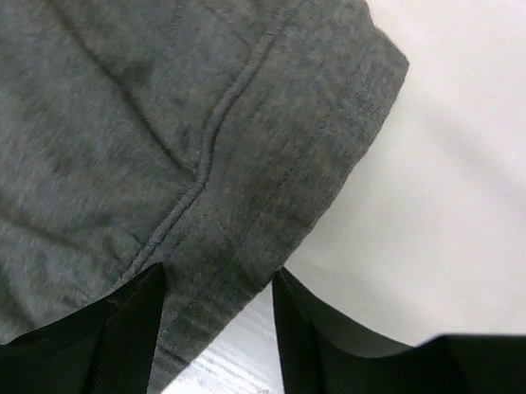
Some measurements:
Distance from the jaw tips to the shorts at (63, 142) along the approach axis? 4.0 cm in the pointing direction.
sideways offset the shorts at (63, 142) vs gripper 6.2 cm to the left, approximately.
